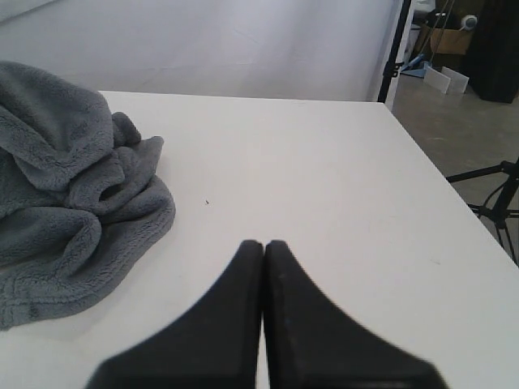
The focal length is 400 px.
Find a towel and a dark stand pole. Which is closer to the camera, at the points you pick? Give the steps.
Towel: pixel (85, 203), depth ≈ 32.9 cm
Dark stand pole: pixel (392, 68), depth ≈ 111.5 cm
Compare the depths: 32.9 < 111.5
Closer: towel
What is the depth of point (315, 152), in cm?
54.6
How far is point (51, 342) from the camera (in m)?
0.284
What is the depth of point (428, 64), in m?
4.105
